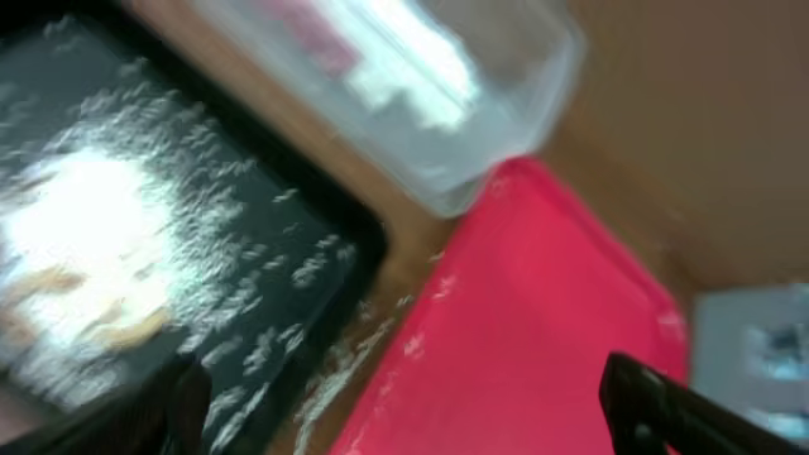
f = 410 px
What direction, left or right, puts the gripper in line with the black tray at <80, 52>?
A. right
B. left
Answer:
B.
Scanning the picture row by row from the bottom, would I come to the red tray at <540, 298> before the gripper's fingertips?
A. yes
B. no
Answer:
B.
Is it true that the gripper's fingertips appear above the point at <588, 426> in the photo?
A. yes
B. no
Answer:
A.
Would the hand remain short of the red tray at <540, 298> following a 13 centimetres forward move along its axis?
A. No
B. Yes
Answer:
B.
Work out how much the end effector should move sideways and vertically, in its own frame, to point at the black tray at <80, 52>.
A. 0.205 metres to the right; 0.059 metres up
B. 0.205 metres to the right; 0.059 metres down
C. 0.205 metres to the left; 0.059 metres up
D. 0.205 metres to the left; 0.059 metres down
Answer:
C.
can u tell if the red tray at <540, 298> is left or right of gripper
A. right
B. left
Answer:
A.
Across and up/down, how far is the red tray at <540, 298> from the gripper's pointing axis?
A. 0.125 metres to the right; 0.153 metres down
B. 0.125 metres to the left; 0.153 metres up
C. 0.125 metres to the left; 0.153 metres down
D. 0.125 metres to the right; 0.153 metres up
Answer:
A.
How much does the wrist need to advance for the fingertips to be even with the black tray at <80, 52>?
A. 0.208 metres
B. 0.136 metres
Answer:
A.
